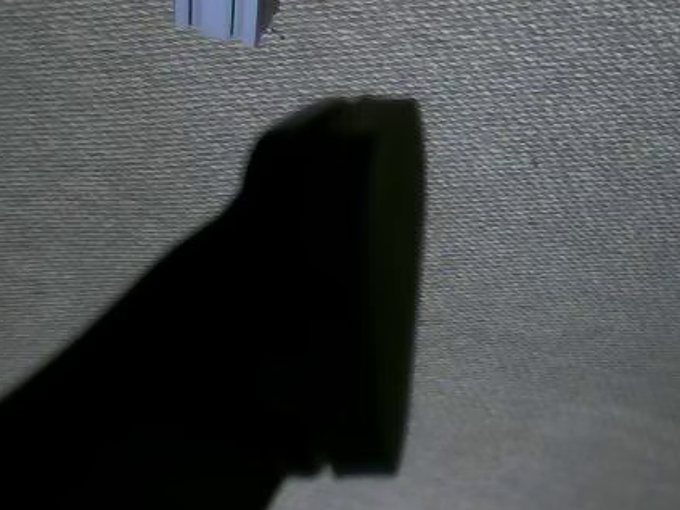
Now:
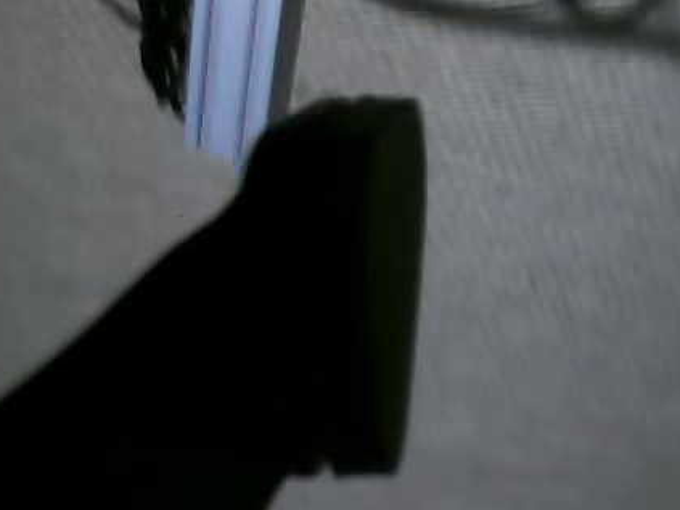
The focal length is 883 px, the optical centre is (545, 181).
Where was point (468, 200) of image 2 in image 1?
[467, 76]
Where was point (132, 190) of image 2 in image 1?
[123, 66]
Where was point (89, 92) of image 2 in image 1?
out of view
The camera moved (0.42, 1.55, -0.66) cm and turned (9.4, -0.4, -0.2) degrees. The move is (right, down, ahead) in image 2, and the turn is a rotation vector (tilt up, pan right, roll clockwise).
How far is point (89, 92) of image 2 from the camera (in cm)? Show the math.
Match in image 1: out of view, so can't triangulate
Depth by eye ≈ 67.5 cm
